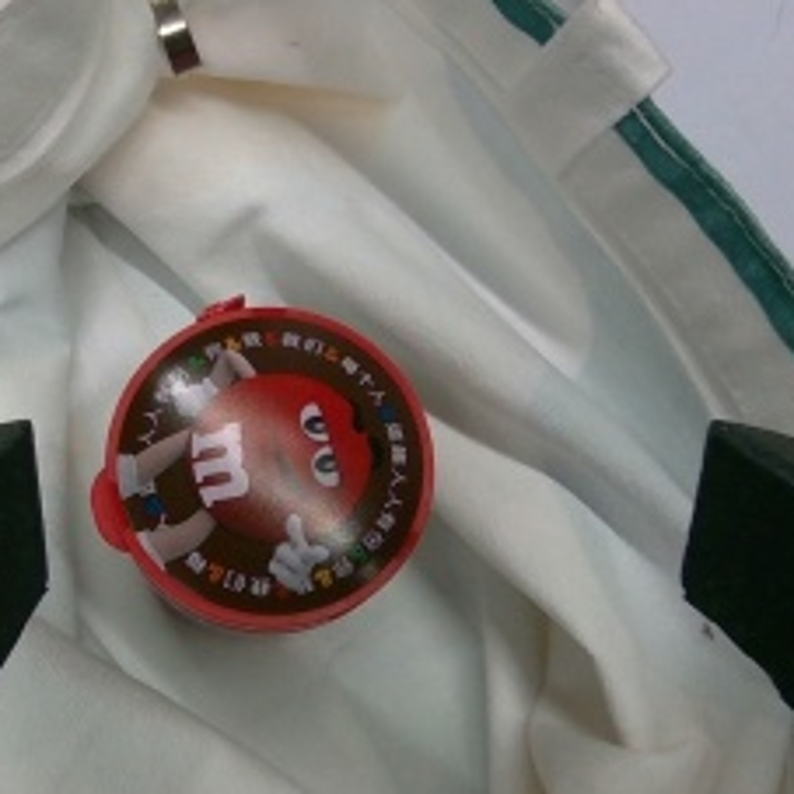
Q1. the red-rimmed container, width
A1. 0.064 m

Q2. I'd like the distance from the camera to the red-rimmed container.
A2. 0.142 m

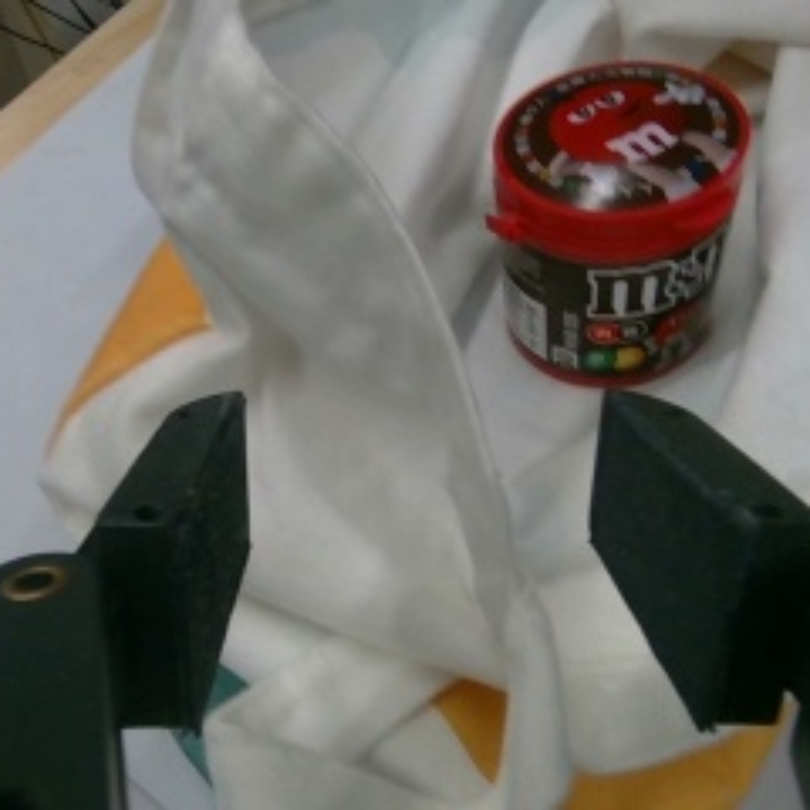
Q3. the can, width
A3. 0.059 m

Q4. I'd like the distance from the camera to the can.
A4. 0.184 m

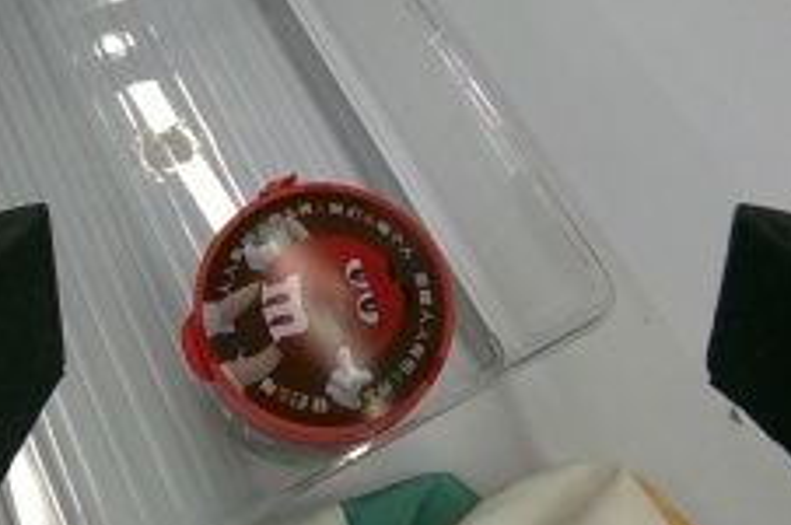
Q5. the round candy container, width
A5. 0.064 m

Q6. I'd like the distance from the camera to the round candy container.
A6. 0.180 m

